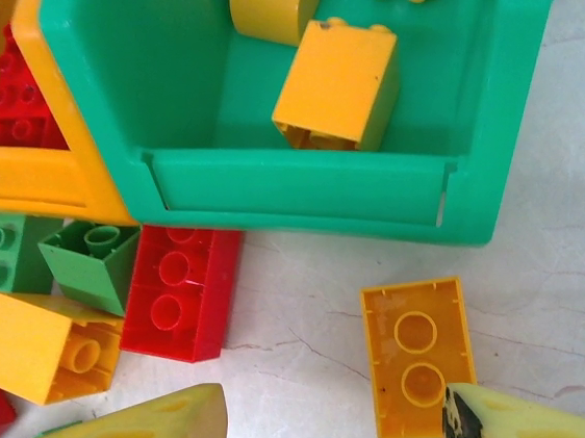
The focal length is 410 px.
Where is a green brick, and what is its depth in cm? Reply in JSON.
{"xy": [87, 259], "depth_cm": 14.8}
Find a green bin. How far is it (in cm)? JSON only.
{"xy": [311, 187], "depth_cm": 12.4}
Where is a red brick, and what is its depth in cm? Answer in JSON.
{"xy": [176, 291], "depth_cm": 15.0}
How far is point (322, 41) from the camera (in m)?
0.137
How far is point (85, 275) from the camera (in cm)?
15.4
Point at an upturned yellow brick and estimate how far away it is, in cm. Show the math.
Position in the image: (415, 354)
Edges: (369, 367), (472, 355)
Span in pixels = sqrt((472 - 369)^2 + (367 - 355)^2) = 104 px
True span ≈ 3.1 cm
Depth = focal length * true span / span in pixels = 410 * 3.1 / 104 = 12.2 cm
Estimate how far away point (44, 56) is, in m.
0.110
